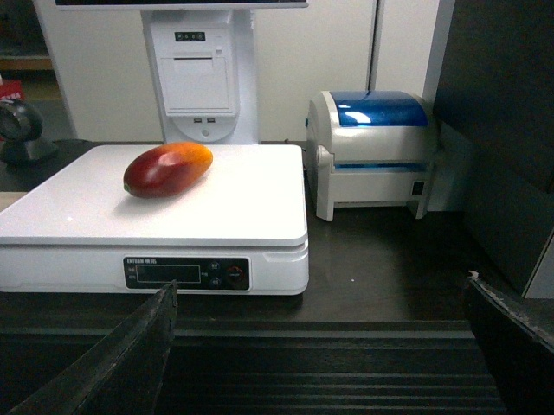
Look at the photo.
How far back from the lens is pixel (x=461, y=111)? Along the camera's viewing axis, pixel (x=461, y=111) is 0.423 meters out.
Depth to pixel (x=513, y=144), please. The camera sees pixel (x=513, y=144) at a depth of 0.316 meters.
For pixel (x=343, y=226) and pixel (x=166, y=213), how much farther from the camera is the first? The distance from the camera to pixel (x=343, y=226) exceeds that to pixel (x=166, y=213) by 0.137 meters.
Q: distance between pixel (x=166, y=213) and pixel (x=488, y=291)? A string stretched from pixel (x=166, y=213) to pixel (x=488, y=291) would measure 0.353 meters.
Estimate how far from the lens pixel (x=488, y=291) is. The range from the camera to pixel (x=488, y=291) is 0.089 meters.
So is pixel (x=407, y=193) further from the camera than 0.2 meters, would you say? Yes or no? yes
